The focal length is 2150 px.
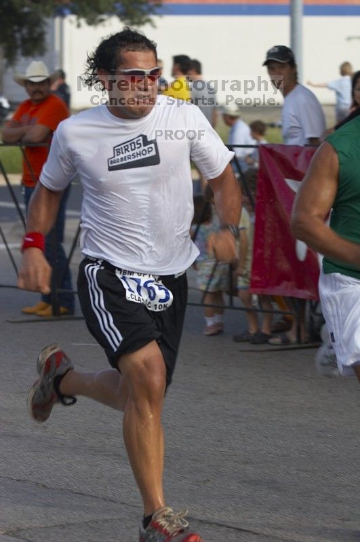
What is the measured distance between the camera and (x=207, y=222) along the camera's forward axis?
16.5 m

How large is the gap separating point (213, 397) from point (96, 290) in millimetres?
4446

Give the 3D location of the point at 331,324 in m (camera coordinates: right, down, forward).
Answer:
(0.59, 0.21, 8.31)

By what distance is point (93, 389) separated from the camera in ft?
30.5

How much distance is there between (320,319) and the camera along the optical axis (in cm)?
1562

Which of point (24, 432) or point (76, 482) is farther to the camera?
point (24, 432)

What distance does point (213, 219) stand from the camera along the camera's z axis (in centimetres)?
1650

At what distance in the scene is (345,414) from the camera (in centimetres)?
1218

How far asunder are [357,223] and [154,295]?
3.05 feet

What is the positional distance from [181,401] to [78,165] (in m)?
4.34

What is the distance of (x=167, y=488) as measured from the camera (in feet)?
31.4

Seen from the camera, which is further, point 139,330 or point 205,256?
point 205,256

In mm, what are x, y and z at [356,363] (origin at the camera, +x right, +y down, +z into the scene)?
(664, 346, 8062)

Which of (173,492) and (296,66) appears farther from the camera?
(296,66)

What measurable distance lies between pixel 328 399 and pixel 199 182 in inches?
421

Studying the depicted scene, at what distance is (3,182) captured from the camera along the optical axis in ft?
83.3

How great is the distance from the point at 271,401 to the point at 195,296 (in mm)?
6838

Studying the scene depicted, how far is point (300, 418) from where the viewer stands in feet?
39.4

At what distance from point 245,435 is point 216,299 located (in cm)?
518

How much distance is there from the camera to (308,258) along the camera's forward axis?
14937 mm

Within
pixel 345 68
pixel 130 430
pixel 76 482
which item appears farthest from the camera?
pixel 345 68

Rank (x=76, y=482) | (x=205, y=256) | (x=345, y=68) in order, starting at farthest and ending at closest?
1. (x=345, y=68)
2. (x=205, y=256)
3. (x=76, y=482)

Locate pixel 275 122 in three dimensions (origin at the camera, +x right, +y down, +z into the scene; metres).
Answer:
(3.38, -5.24, 75.87)
